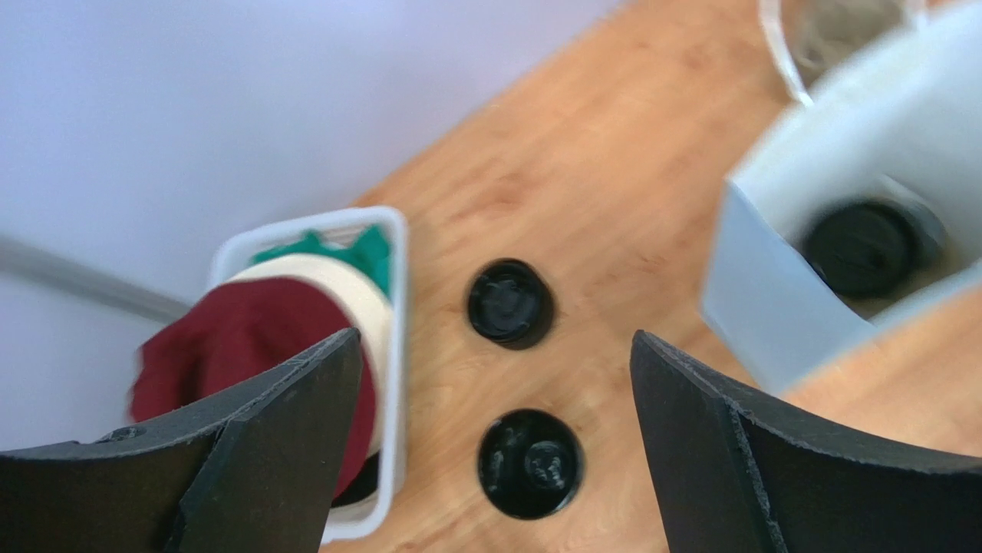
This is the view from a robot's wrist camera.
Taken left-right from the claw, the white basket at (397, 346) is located 105 mm to the left.
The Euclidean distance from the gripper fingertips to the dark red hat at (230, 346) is 357 mm.
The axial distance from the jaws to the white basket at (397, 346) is 197 mm.
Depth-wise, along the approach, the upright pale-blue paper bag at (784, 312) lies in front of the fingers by 116 mm.
